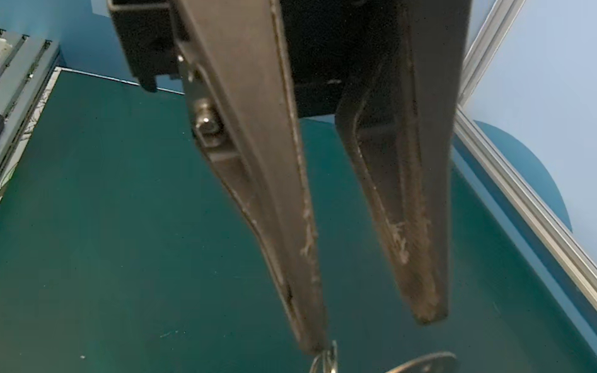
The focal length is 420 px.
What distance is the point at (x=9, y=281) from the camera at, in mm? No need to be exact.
about 380 millimetres

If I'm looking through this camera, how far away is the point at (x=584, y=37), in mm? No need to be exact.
about 653 millimetres

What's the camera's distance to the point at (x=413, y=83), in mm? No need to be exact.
about 102 millimetres

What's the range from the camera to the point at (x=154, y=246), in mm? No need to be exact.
about 456 millimetres

